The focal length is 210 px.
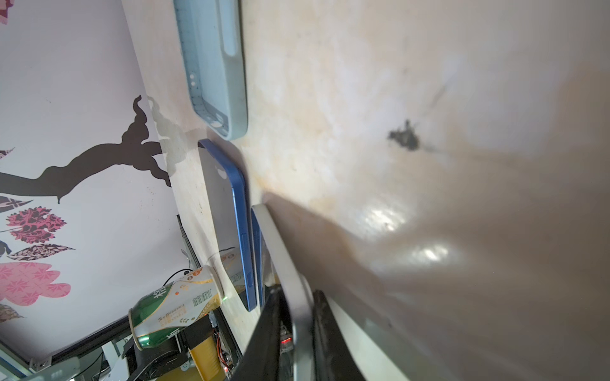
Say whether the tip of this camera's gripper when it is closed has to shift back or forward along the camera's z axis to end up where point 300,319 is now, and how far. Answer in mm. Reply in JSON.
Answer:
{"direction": "back", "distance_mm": 20}

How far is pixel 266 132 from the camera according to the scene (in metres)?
0.104

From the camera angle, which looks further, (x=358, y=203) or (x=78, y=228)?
(x=78, y=228)

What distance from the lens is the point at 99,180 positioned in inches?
20.10

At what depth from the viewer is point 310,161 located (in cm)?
8.4

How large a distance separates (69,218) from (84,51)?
35.4 cm

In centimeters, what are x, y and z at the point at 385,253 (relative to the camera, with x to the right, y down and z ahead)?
(2.8, 2.2, 6.8)

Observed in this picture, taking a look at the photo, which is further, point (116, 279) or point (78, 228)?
point (116, 279)

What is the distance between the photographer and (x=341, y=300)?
0.093 m

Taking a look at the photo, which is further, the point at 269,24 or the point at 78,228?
the point at 78,228

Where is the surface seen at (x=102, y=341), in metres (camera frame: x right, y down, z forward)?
(-0.578, 0.451, 0.637)

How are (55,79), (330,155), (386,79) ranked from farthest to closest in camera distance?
(55,79)
(330,155)
(386,79)

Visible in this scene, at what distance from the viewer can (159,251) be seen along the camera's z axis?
26.64 inches

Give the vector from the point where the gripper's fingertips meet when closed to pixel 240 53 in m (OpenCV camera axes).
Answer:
(-0.025, -0.106, 0.005)

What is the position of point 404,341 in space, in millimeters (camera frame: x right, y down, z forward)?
(36, 50, 71)

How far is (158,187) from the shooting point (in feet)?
1.967

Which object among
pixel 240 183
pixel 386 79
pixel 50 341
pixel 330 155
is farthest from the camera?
pixel 50 341

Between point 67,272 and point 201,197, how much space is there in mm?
571

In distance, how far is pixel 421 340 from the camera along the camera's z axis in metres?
0.066

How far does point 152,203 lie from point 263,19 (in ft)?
2.189

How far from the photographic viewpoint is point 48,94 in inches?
16.05

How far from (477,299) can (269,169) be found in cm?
8.9

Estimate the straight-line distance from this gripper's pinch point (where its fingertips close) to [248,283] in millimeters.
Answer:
99

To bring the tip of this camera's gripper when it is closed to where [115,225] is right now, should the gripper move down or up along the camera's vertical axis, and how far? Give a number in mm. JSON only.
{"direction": "down", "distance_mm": 62}

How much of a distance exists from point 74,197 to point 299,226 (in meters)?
0.645

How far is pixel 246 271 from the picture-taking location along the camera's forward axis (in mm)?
171

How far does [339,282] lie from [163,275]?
82.3cm
